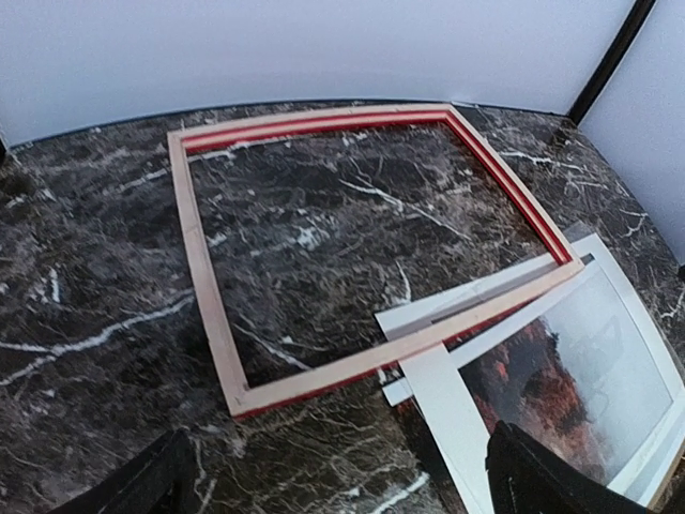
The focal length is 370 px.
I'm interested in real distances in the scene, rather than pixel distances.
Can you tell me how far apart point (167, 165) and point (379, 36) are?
35.5cm

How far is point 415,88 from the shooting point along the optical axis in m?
0.58

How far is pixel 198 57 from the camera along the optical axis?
0.42 m

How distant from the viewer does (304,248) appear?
36.5cm

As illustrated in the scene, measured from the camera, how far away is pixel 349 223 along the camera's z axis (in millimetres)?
393

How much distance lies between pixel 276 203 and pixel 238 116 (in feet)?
0.56

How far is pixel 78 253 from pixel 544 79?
2.844 ft

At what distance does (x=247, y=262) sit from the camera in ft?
1.13

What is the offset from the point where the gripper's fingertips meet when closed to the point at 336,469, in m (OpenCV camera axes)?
(0.000, 0.111, 0.162)

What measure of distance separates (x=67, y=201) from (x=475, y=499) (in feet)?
1.68

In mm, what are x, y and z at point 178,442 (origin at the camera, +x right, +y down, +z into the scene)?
(-44, 52, 89)

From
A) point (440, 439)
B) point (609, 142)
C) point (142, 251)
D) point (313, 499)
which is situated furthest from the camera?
point (609, 142)

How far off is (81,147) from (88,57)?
122mm

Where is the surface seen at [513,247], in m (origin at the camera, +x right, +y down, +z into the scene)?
(0.225, -0.013, 0.421)

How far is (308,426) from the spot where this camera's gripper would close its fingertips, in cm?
19.7

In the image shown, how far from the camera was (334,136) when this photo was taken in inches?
18.62

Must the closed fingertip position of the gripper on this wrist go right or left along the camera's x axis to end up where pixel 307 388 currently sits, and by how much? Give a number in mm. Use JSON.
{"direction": "left", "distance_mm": 22}

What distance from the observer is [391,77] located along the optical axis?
548 millimetres

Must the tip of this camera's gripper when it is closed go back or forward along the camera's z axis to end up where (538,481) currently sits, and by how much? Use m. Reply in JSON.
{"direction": "back", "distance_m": 0.026}

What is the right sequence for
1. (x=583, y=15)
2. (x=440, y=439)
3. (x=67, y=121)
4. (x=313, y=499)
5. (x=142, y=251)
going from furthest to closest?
(x=583, y=15) → (x=67, y=121) → (x=142, y=251) → (x=440, y=439) → (x=313, y=499)

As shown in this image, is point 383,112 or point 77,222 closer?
point 77,222

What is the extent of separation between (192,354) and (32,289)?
0.19 m

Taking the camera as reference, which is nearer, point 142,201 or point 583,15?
point 142,201

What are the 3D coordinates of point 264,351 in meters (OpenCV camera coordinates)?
(-0.058, 0.079, 0.300)

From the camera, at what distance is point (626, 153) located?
642 mm

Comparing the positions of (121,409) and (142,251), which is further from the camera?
(142,251)

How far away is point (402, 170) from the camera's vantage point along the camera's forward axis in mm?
458
